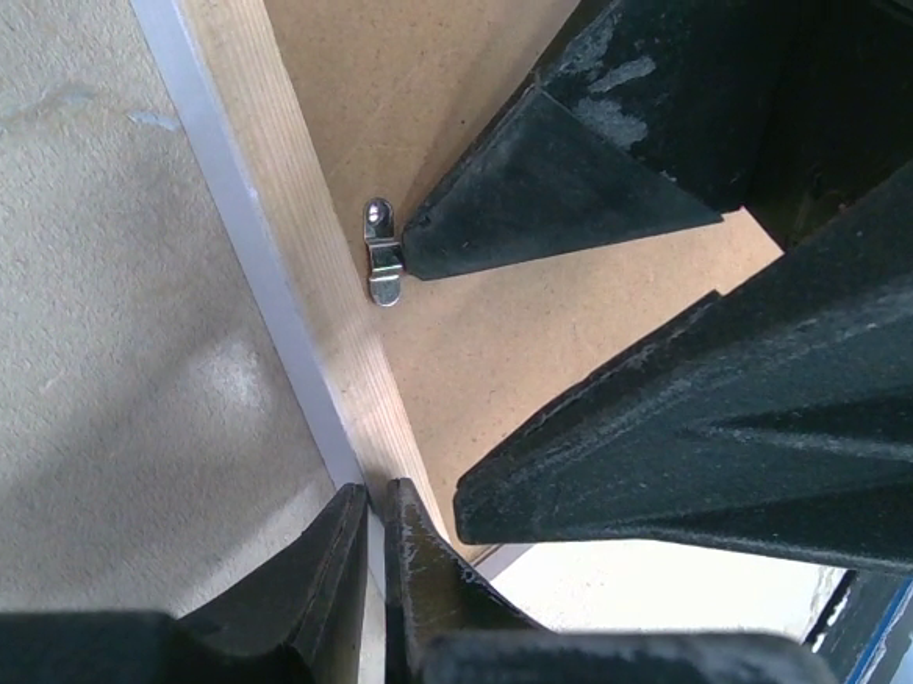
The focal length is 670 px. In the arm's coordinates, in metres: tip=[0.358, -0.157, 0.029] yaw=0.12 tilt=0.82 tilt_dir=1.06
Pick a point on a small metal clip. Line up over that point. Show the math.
Small metal clip: pixel (377, 214)
Spot straight below the gripper: (342, 472)
Gap right in the image ≈ 0.003 m
Gap up in the image ≈ 0.061 m
Image right, in the arm's axes = (cos(yaw), sin(yaw)) = (cos(0.12), sin(0.12)) = (0.993, 0.120)
Image up, in the arm's axes = (-sin(yaw), cos(yaw)) = (-0.120, 0.993)
Move = gap right × image right + gap up × image up = 0.003 × (0.993, 0.120) + 0.061 × (-0.120, 0.993) = (-0.004, 0.061) m
Target = tip + move = (0.358, -0.157) + (-0.004, 0.061) = (0.354, -0.096) m
Distance to move = √((-0.004)² + 0.061²) = 0.061 m
Lined up already (within 0.02 m)? 0.061 ≥ 0.02, so no
